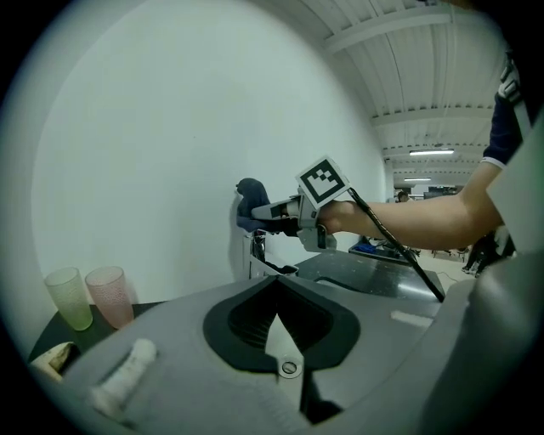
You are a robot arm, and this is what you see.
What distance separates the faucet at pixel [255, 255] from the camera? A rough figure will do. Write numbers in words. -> Twenty-eight centimetres
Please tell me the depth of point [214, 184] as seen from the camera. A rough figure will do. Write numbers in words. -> Twenty-eight centimetres
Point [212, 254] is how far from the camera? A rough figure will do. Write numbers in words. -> Twenty-nine centimetres
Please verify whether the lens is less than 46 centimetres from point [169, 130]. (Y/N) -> Y
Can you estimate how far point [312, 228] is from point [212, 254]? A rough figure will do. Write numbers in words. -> Twenty-four centimetres
